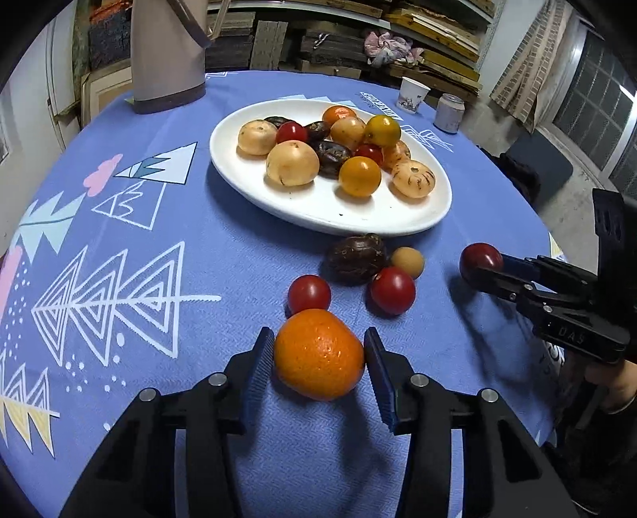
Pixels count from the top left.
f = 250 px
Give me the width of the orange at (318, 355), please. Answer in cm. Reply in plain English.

Width-wise, the orange at (318, 355) comes in at 4.5 cm.

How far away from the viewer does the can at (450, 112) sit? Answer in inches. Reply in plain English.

The can at (450, 112) appears at a camera distance of 16.1 in.

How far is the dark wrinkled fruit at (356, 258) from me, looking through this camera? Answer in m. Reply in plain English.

The dark wrinkled fruit at (356, 258) sits 0.150 m from the camera.

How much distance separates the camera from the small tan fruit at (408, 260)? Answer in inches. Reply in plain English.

The distance from the camera to the small tan fruit at (408, 260) is 6.6 in.

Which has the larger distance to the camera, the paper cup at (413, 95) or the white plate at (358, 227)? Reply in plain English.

Between the white plate at (358, 227) and the paper cup at (413, 95), the one that lies farther from the camera is the paper cup.

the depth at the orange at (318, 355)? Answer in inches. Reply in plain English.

From where the picture was taken, the orange at (318, 355) is about 3.9 in away.

